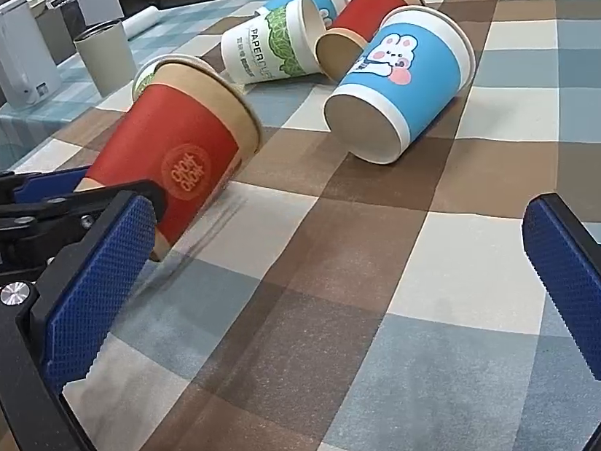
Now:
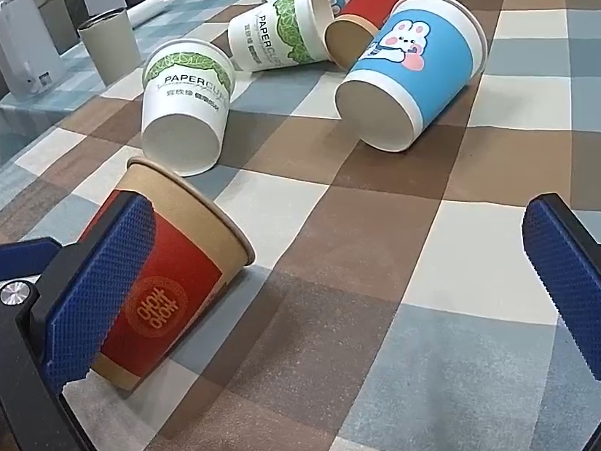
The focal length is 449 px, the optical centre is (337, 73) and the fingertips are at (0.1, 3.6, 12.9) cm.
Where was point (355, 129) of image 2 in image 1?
[344, 141]
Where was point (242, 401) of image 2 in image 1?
[231, 407]
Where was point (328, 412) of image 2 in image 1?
[312, 418]
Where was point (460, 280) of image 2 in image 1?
[444, 291]
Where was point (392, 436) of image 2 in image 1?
[372, 442]
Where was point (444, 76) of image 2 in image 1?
[431, 90]
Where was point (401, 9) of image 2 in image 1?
[390, 23]
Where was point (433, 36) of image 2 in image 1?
[420, 49]
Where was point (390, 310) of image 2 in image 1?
[373, 319]
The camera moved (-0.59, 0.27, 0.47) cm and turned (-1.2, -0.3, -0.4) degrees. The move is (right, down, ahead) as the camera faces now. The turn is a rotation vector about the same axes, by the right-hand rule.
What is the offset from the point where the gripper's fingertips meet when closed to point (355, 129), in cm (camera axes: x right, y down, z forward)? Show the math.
Same point in image 1: (344, 141)
Lens distortion: small
Corrected for the turn = (344, 141) rotated by (1.2, 0.3, 0.4) degrees = (346, 131)
Disparity in x = 346 − 355 = -9 px, too small to triangulate
Estimated depth ≈ 27.7 cm
Right of the camera = (x − centre x) × depth / focal length = (355 − 337) × 27.7 / 449 = 1.1 cm
Down from the camera = (y − centre y) × depth / focal length = (129 − 73) × 27.7 / 449 = 3.5 cm
Offset = (right, down, depth) − fingertips = (1.1, 3.5, 27.7) − (0.1, 3.6, 12.9) = (1.0, -0.1, 14.8) cm
Would closing now pinch that exact spot? no
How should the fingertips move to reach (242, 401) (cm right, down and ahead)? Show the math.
Same point in image 1: (231, 407)
Lens distortion: too large to triangulate
Estimated depth ≈ 14.1 cm
Right of the camera ≈ -3.8 cm
Down from the camera ≈ 13.1 cm
Offset = (right, down, depth) − fingertips = (-3.8, 13.1, 14.1) − (0.1, 3.6, 12.9) = (-3.9, 9.5, 1.2) cm
Would closing now pinch that exact spot? no
